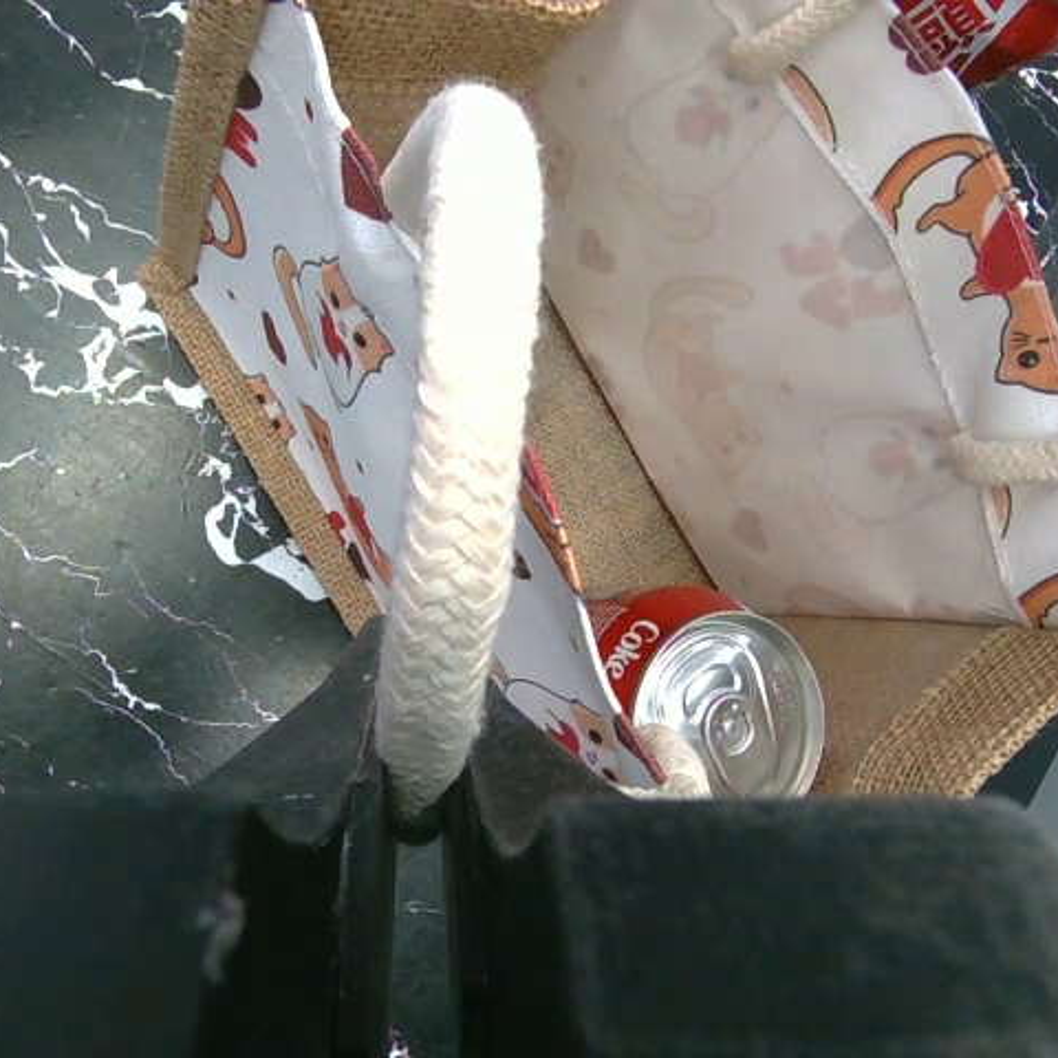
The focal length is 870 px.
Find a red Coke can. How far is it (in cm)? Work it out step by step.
Location: (702, 666)
Endpoints: (617, 597), (816, 768)
Apparent span = √((816 - 617)² + (768 - 597)²) = 262 px
Actual span ≈ 6.0 cm
Depth = focal length · actual span / apparent span = 870 · 6.0 / 262 = 19.9 cm
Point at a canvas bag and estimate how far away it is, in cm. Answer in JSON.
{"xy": [933, 704], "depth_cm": 20.3}
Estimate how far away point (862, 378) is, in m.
0.23
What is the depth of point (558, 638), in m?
0.16
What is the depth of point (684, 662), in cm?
19.8
